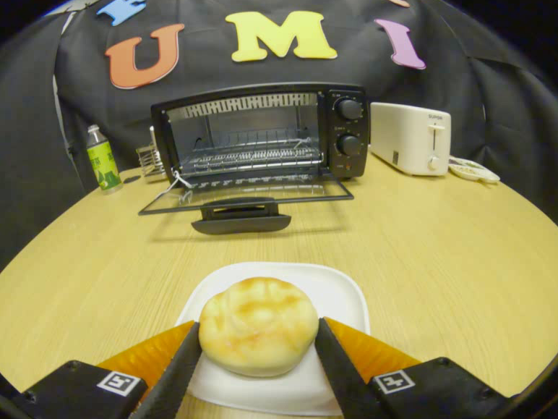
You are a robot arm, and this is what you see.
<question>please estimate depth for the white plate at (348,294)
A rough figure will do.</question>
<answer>17 cm</answer>
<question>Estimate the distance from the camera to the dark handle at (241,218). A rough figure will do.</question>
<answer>24 cm</answer>
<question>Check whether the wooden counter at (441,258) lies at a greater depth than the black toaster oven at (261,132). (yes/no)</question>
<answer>No</answer>
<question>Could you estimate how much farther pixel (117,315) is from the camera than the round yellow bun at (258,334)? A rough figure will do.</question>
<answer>5 cm</answer>
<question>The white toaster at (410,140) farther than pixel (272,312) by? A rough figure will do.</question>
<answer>27 cm</answer>
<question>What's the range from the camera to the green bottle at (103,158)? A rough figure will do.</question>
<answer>43 cm</answer>
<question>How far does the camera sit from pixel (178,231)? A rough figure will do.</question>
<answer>28 cm</answer>
